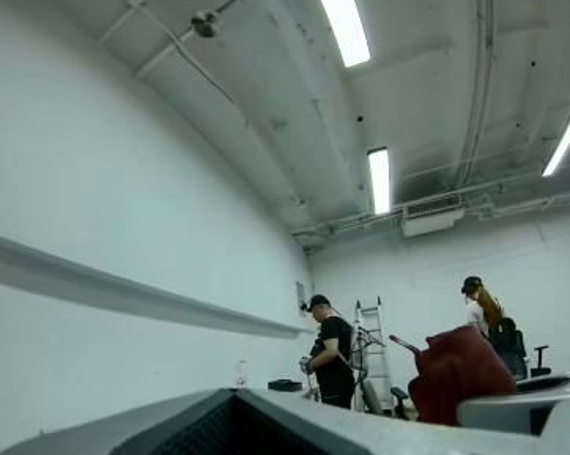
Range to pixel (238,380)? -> 71 in
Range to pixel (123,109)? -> 53 in
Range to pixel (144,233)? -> 48 in
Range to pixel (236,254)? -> 86 in
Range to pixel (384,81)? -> 90 in
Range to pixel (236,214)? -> 95 in
